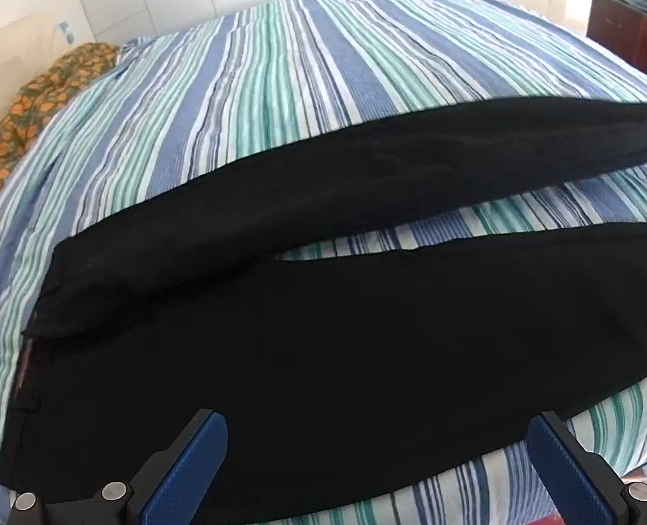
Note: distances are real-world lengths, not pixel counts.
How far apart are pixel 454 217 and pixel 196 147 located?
387 millimetres

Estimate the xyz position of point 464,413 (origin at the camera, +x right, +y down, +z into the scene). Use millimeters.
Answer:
(90, 97, 207)

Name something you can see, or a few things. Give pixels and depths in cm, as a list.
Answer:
- striped bedspread (273, 94): 57.5 cm

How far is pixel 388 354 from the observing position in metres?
0.249

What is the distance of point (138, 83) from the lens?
0.856 meters

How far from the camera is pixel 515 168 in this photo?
1.126ft

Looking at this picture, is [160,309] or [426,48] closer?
[160,309]

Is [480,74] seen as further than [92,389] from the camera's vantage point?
Yes

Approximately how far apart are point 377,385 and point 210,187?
318 mm

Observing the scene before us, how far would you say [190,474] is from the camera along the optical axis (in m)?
0.081

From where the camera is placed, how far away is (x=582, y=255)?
0.875 ft

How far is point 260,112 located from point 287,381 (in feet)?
1.440

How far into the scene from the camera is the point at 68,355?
1.014 ft

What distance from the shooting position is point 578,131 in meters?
0.337

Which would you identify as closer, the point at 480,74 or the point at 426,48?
the point at 480,74

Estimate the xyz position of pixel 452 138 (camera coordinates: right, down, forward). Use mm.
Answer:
(138, -142, 374)

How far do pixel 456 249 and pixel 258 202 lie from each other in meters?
0.207

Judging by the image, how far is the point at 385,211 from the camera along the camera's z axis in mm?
348
